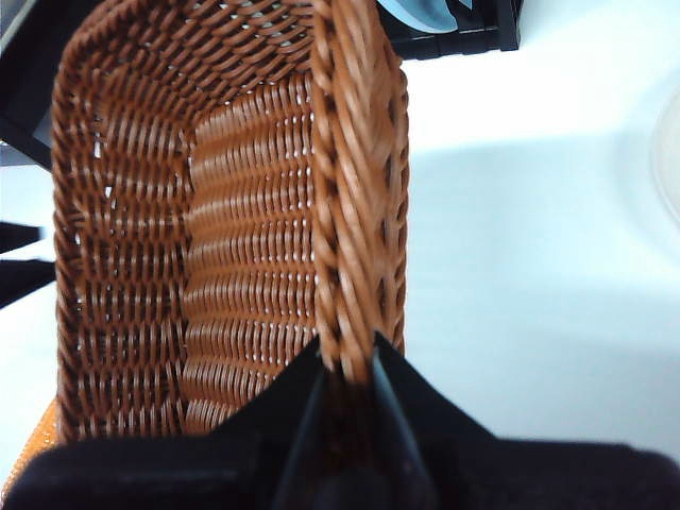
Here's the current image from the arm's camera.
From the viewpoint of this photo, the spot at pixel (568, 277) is three hundred thirty-six millimetres away.
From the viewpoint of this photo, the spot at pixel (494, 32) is four hundred forty-two millimetres away.
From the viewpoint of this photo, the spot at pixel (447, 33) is four hundred fifty-nine millimetres away.
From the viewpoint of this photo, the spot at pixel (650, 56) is three hundred eighty-eight millimetres away.
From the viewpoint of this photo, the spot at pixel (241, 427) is eighty-two millimetres away.
